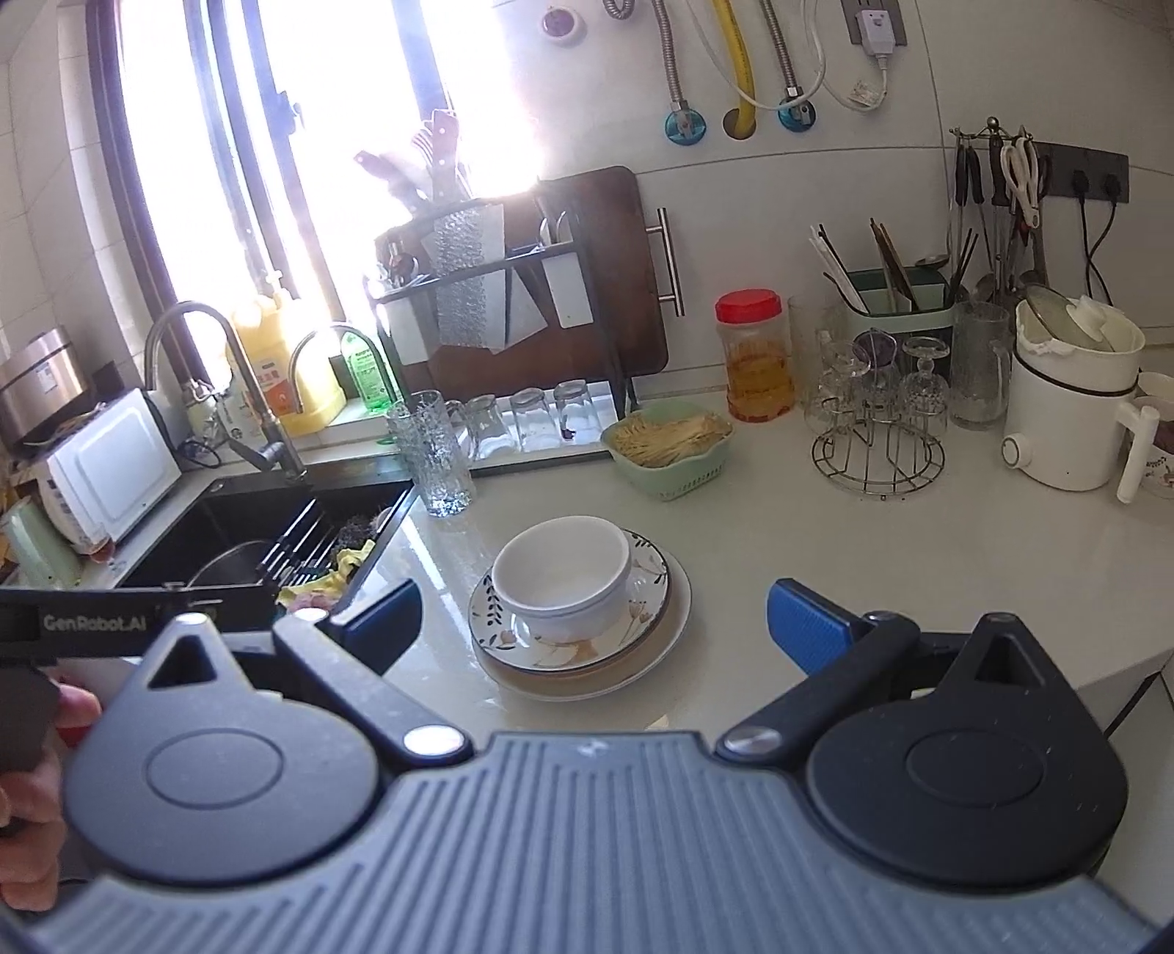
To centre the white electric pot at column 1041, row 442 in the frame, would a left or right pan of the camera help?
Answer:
right
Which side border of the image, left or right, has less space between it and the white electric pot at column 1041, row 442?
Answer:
right
